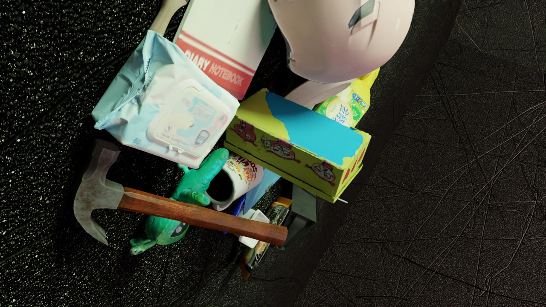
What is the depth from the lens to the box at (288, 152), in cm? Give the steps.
Opposite edges: (237, 108), (358, 172)
Physical span parallel to the image plane ≈ 23.1 cm
Span in pixels = √((358 − 237)² + (172 − 108)²) = 137 px
Focal length ≈ 390 px
Depth = focal length × physical span / span in pixels = 390 × 23.1 / 137 = 65.8 cm
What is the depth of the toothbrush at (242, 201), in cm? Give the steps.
Opposite edges: (260, 177), (223, 233)
Physical span parallel to the image plane ≈ 14.8 cm
Span in pixels = √((260 − 223)² + (233 − 177)²) = 67 px
Depth = focal length × physical span / span in pixels = 390 × 14.8 / 67 = 86.1 cm
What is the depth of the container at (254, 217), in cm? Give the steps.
Opposite edges: (259, 209), (240, 242)
Physical span parallel to the image plane ≈ 8.8 cm
Span in pixels = √((259 − 240)² + (242 − 209)²) = 38 px
Depth = focal length × physical span / span in pixels = 390 × 8.8 / 38 = 90.3 cm
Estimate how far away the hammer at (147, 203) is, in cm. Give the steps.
Opposite edges: (92, 149), (283, 243)
Physical span parallel to the image plane ≈ 27.5 cm
Span in pixels = √((283 − 92)² + (243 − 149)²) = 213 px
Depth = focal length × physical span / span in pixels = 390 × 27.5 / 213 = 50.4 cm
